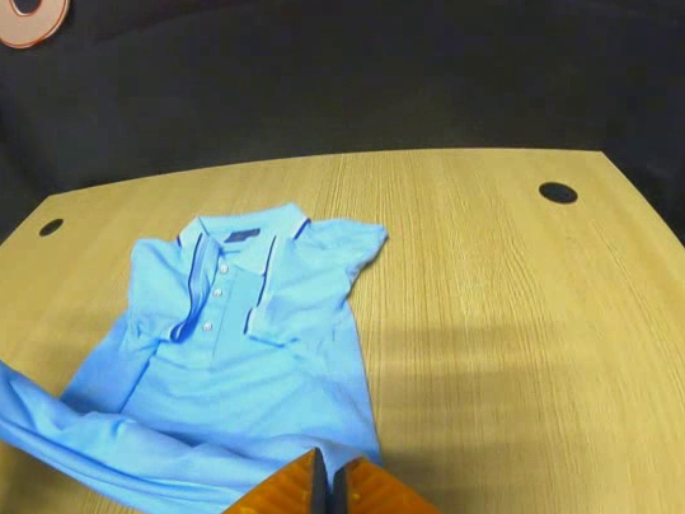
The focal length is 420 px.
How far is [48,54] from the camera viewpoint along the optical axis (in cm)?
46.6

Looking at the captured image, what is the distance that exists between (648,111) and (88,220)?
0.91 metres

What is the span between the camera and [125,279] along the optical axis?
44.1 centimetres

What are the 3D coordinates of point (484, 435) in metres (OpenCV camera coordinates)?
(0.101, 0.138, 0.247)

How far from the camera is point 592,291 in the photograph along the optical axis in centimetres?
33.2

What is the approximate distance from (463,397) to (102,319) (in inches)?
14.62

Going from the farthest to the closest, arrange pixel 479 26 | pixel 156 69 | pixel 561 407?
pixel 156 69, pixel 479 26, pixel 561 407

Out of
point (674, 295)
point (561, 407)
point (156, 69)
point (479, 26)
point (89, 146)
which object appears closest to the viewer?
point (561, 407)

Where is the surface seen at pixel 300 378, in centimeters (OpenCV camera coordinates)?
(-3.2, 10.5, 29.9)

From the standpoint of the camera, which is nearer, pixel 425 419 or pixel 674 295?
pixel 425 419

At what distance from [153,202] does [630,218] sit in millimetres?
674

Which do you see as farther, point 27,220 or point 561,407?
point 27,220

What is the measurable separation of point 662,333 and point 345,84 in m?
0.50

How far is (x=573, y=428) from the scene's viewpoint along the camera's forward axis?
23.6 cm

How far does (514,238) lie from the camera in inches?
16.10

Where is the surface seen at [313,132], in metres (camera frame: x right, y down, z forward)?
(-0.042, -0.211, 0.586)

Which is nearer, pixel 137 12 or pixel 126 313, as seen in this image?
pixel 126 313

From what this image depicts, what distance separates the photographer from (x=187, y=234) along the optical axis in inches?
18.82

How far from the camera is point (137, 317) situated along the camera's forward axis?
357 mm

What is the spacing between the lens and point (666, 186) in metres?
0.50

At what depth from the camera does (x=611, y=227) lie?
0.40 meters

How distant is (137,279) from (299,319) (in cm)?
20.5

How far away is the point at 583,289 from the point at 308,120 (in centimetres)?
44.4
